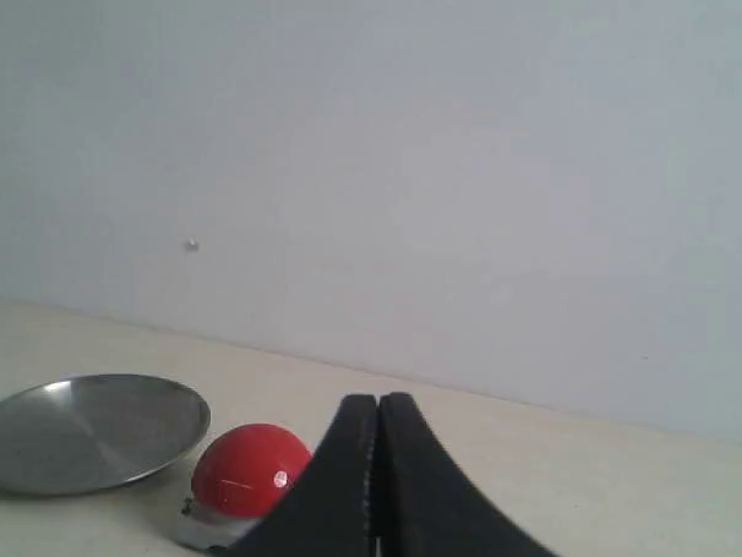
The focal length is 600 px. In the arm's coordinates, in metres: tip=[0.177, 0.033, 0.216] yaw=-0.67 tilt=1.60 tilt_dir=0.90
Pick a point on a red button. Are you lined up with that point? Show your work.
Red button: at (245, 473)
Going straight down, the gripper lands: below the image
Error right in the image ~ -0.073 m
Error up in the image ~ 0.256 m
Image right, in the arm's axes = (cos(yaw), sin(yaw)) = (cos(-0.67), sin(-0.67)) = (0.784, -0.621)
Image up, in the arm's axes = (-sin(yaw), cos(yaw)) = (0.621, 0.784)
Move = error right * image right + error up * image up = -0.073 * (0.784, -0.621) + 0.256 * (0.621, 0.784) = (0.102, 0.246) m
Goal = tip + move = (0.177, 0.033) + (0.102, 0.246) = (0.279, 0.279) m
Distance to move = sqrt(0.102**2 + 0.246**2) = 0.266 m
Lined up (within 0.02 m)? 0.266 >= 0.02, so no
